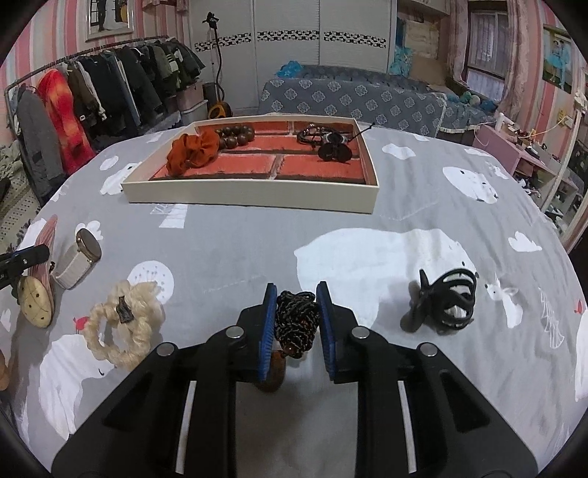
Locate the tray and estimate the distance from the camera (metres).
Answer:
[254, 196], 0.236 metres

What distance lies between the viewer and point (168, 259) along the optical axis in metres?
0.20

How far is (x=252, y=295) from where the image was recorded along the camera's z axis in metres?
0.17

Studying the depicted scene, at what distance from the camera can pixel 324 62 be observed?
2.57m

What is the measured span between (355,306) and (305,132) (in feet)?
1.05

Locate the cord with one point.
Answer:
(297, 321)

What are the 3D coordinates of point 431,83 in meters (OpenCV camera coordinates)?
(2.098, -2.284, 2.404)

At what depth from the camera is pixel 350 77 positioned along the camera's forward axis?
2.37 m

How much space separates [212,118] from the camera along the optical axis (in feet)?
9.07

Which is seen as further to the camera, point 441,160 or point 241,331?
point 441,160

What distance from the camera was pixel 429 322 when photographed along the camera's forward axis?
14.2 cm

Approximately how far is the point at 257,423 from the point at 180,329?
0.09m

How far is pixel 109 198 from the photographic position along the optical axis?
0.921ft

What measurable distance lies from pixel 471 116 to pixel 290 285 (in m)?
1.92

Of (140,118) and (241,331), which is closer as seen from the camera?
(241,331)

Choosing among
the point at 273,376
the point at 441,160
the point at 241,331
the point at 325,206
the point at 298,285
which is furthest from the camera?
the point at 441,160

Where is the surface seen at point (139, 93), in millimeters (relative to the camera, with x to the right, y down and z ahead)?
(-1243, -1126, 1246)

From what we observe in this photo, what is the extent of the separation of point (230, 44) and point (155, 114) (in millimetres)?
1797

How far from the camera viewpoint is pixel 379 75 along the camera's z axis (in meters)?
2.37
